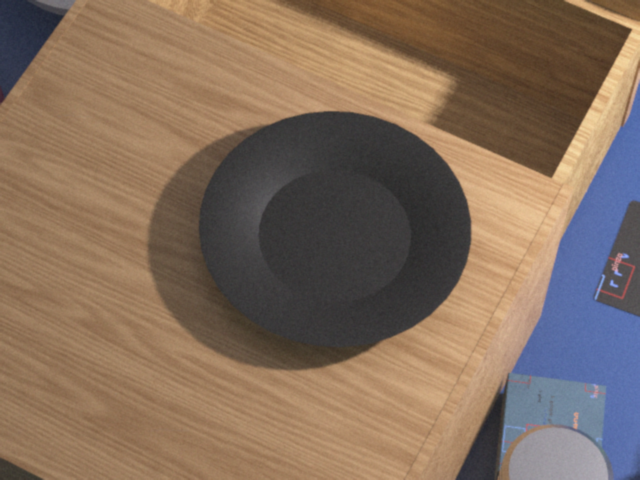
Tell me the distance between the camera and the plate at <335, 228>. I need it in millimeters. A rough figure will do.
1215 mm
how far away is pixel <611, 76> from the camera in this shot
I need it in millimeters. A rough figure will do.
1324 mm
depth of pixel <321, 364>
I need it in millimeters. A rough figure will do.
1174 mm
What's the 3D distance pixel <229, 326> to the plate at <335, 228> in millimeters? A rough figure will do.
89 mm
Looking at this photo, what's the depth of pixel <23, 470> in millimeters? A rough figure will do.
1139 mm
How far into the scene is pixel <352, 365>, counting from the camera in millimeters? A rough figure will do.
1174 mm
